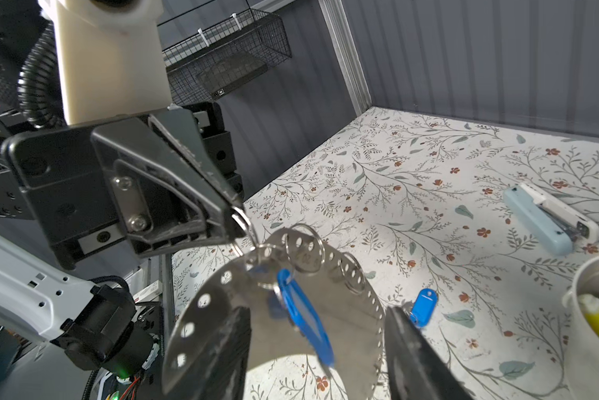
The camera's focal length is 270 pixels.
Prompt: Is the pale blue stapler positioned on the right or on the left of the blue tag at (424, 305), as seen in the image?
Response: Right.

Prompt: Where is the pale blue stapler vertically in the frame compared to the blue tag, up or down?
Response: Up.

